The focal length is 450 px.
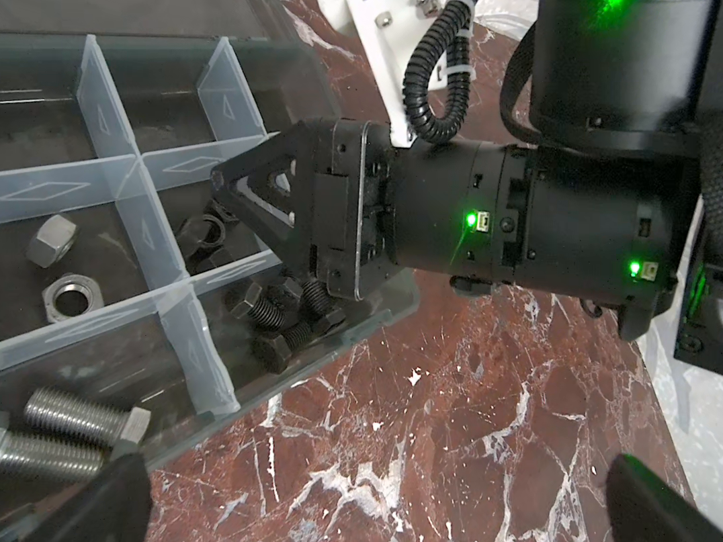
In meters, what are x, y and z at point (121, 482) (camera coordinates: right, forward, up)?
(-0.045, 0.091, -0.037)

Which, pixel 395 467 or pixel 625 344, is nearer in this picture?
pixel 395 467

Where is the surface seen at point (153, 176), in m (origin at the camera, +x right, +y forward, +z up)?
(-0.115, 0.253, 0.050)

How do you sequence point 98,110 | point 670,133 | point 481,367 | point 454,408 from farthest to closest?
point 481,367 > point 454,408 > point 98,110 > point 670,133

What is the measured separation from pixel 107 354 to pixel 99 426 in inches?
1.47

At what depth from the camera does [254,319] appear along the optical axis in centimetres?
28.4

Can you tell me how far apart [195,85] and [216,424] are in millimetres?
206

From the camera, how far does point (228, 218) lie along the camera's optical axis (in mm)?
300

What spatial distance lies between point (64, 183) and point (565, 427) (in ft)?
1.489

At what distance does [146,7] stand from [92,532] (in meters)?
0.324

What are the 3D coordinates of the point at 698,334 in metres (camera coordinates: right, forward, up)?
(0.102, 0.135, -0.018)

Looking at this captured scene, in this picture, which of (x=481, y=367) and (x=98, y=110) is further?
(x=481, y=367)

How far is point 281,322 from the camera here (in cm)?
28.9

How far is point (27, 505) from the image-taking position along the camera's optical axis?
0.693 feet

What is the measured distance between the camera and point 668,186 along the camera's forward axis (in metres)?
0.148

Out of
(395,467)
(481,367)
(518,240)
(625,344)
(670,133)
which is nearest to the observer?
(670,133)

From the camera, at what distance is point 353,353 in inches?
13.09

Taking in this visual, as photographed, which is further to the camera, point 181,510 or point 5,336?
point 181,510

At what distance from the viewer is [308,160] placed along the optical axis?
17.9 centimetres

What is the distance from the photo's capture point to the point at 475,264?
0.594 feet

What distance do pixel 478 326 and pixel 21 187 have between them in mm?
347

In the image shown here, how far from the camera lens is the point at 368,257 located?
18.1 centimetres

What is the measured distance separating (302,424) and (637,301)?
208 mm
